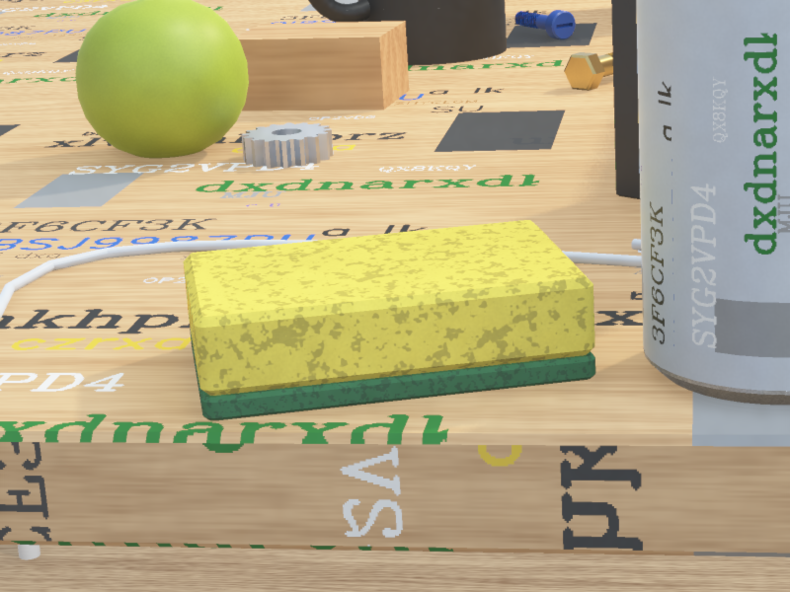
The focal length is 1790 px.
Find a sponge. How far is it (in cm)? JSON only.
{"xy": [385, 319], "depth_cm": 42.2}
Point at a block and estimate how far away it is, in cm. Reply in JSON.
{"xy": [325, 65], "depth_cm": 78.2}
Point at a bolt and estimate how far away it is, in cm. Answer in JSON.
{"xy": [552, 23], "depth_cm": 92.9}
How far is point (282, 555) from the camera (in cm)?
231.8
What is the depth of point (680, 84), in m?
0.398
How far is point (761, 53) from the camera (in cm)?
38.5
